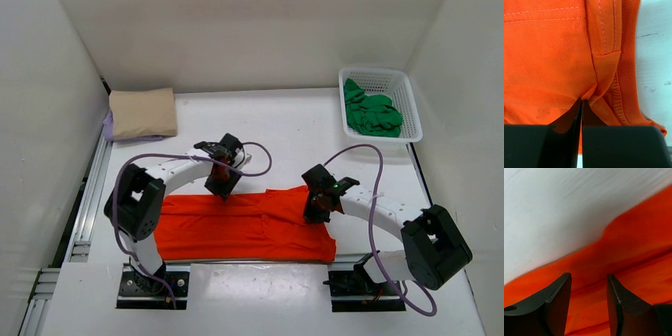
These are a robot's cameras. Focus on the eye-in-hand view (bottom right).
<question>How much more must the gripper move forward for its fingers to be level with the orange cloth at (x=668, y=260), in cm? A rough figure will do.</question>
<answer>2 centimeters</answer>
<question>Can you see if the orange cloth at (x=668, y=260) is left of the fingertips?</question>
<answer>No</answer>
